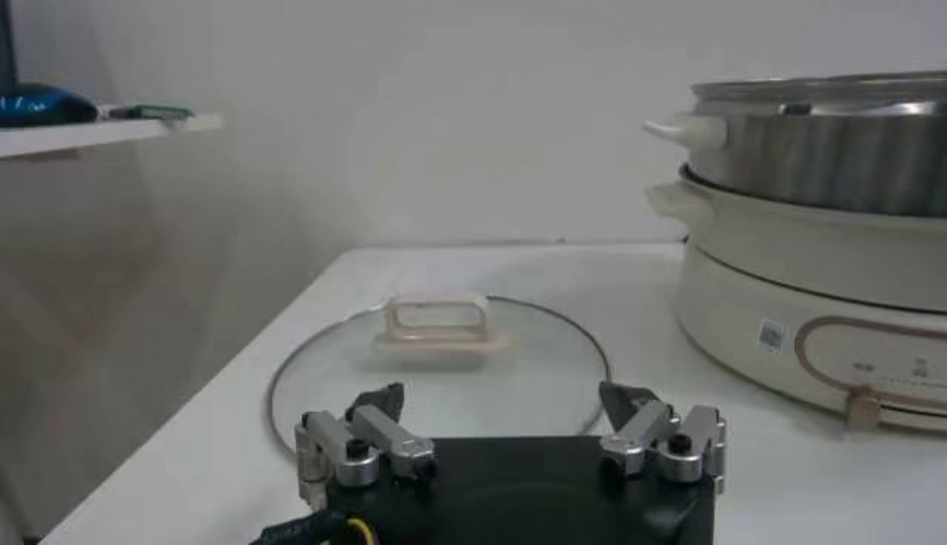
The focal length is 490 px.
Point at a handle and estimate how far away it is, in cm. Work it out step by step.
Position in the image: (696, 131)
Opposite edges: (648, 132), (727, 132)
Apparent span = 727 - 648 = 79 px
Physical span ≈ 5.8 cm
Depth = focal length * physical span / apparent span = 490 * 5.8 / 79 = 36.0 cm
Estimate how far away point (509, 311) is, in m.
0.524
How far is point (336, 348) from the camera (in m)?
0.467
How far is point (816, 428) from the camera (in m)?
0.331
